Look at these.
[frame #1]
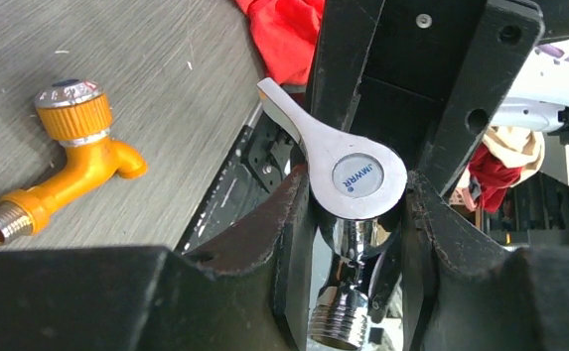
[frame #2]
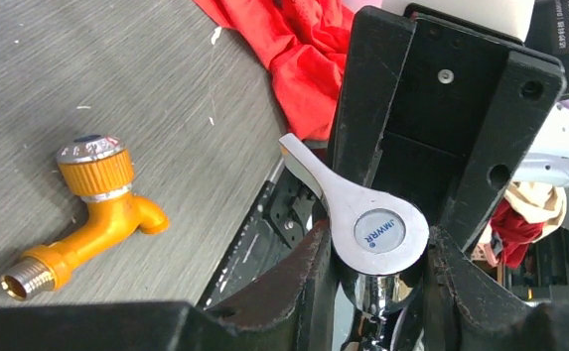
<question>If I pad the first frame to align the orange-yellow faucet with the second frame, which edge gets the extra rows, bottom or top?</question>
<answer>Top</answer>
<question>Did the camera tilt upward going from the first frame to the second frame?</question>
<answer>Yes</answer>
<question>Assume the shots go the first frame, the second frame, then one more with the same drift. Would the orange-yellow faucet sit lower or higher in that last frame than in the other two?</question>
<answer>Lower</answer>
